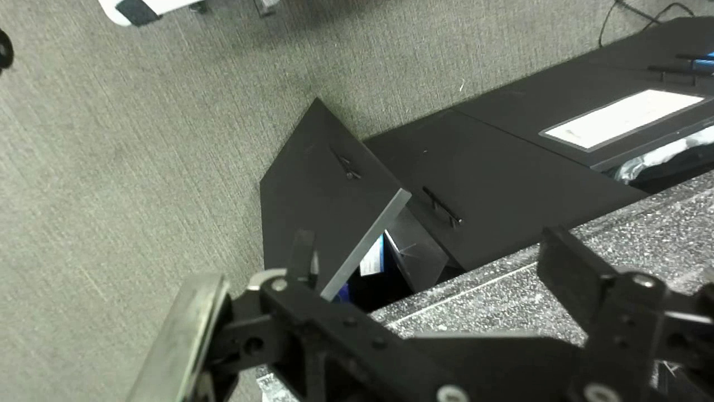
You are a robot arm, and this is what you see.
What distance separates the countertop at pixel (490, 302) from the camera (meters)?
Depth: 0.578 meters.
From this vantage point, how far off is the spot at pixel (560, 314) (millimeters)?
About 615 millimeters.
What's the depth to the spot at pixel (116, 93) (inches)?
It's 43.5 inches away.
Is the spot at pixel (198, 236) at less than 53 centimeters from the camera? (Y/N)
N
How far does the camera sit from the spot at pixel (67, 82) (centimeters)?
107.2 centimeters or so.
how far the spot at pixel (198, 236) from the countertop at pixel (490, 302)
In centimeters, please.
That's roughly 102.1 centimeters.
